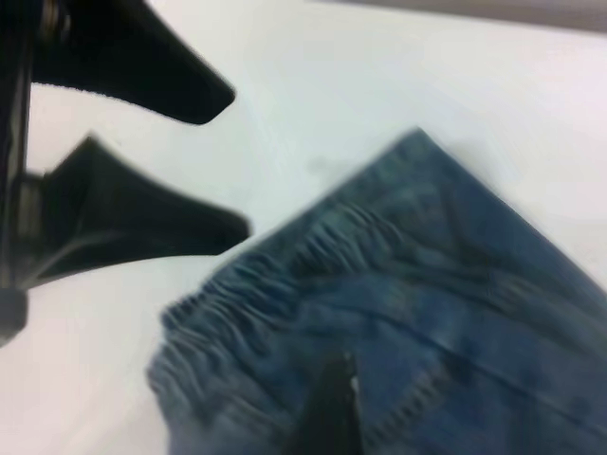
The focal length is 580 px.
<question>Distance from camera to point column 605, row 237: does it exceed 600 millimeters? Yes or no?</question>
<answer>no</answer>
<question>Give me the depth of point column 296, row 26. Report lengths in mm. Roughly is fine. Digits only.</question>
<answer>496</answer>
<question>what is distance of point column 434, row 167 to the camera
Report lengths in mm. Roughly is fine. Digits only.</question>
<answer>345</answer>
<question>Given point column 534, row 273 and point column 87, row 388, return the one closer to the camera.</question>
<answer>point column 534, row 273</answer>
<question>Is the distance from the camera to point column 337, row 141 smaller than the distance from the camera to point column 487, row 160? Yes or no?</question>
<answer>no</answer>
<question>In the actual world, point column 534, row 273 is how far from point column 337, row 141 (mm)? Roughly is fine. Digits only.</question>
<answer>183</answer>
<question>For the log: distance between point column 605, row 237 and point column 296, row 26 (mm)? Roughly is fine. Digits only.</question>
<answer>310</answer>
